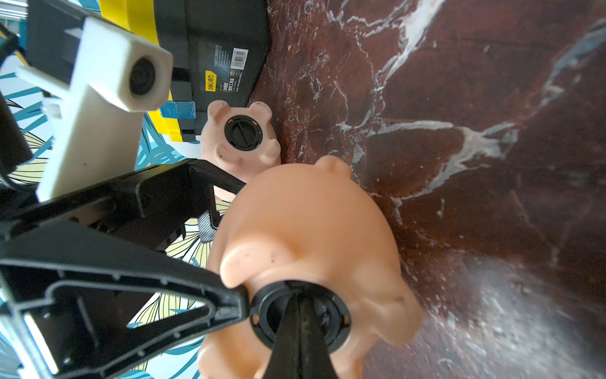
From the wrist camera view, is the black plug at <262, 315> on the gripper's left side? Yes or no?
yes
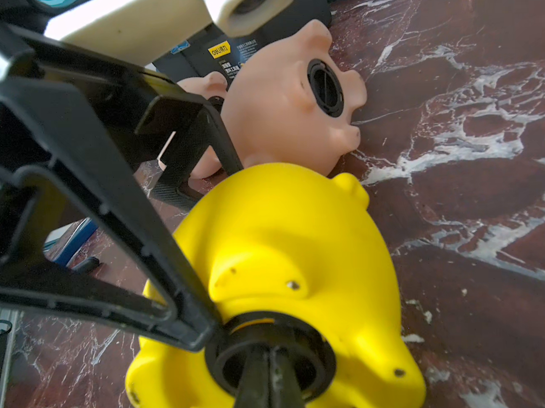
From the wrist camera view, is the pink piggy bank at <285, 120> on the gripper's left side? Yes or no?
no
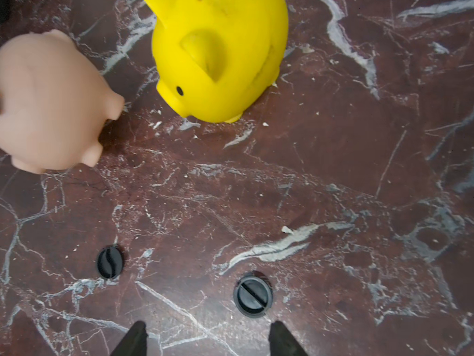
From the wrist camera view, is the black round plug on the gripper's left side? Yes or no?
no
